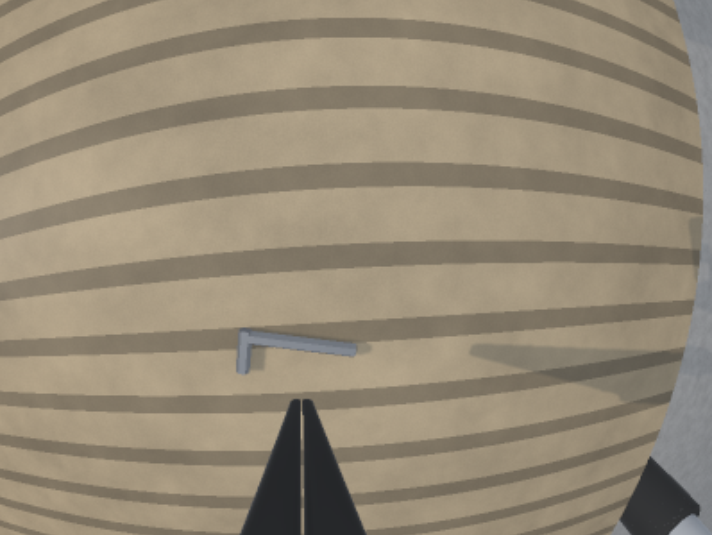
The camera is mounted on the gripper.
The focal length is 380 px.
What's the distance between the hex key at (x=285, y=342) and the spot at (x=213, y=390)? A rough figure will do. Spell it out.
Five centimetres
If I'm looking through this camera, how far away is the spot at (x=174, y=274)? A rough figure will do. Spell it out.
Seventeen centimetres
Find the distance between the spot at (x=6, y=220) and the spot at (x=118, y=152). A rough figure will do. Spell it out.
Nine centimetres
what is distance of the hex key at (x=285, y=342) to the camera
A rough figure will do. Spell it out.
Seventeen centimetres
is the camera less than 8 centimetres away from the spot at (x=6, y=220)
Return a boolean.
False
